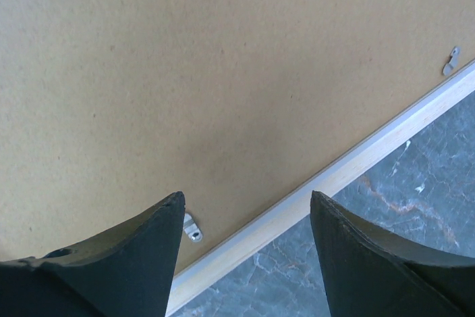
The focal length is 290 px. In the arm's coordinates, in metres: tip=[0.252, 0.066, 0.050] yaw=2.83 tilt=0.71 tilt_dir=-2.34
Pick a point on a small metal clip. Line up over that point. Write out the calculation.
Small metal clip: pixel (453, 61)
Where the gripper would land: (227, 177)
Offset right in the image ≈ 0.181 m
Offset up in the image ≈ 0.074 m
Image right, in the arm's axes = (cos(yaw), sin(yaw)) = (cos(2.83), sin(2.83)) = (-0.952, 0.307)
Image up, in the arm's axes = (-sin(yaw), cos(yaw)) = (-0.307, -0.952)
Move = offset right × image right + offset up × image up = 0.181 × (-0.952, 0.307) + 0.074 × (-0.307, -0.952) = (-0.195, -0.015) m
New position = tip + move = (0.252, 0.066) + (-0.195, -0.015) = (0.057, 0.051) m
Distance to move = √((-0.195)² + (-0.015)²) = 0.196 m
Lined up before moving (within 0.02 m)? 0.196 ≥ 0.02, so no
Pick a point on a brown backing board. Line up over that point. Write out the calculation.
Brown backing board: pixel (140, 99)
Where the gripper would land: (227, 177)
Offset right in the image ≈ -0.046 m
Offset up in the image ≈ 0.049 m
Image right, in the arm's axes = (cos(yaw), sin(yaw)) = (cos(2.83), sin(2.83)) = (-0.952, 0.307)
Image up, in the arm's axes = (-sin(yaw), cos(yaw)) = (-0.307, -0.952)
Move = offset right × image right + offset up × image up = -0.046 × (-0.952, 0.307) + 0.049 × (-0.307, -0.952) = (0.029, -0.061) m
New position = tip + move = (0.252, 0.066) + (0.029, -0.061) = (0.281, 0.005) m
Distance to move = √(0.029² + (-0.061)²) = 0.068 m
Lined up before moving (within 0.02 m)? 0.068 ≥ 0.02, so no
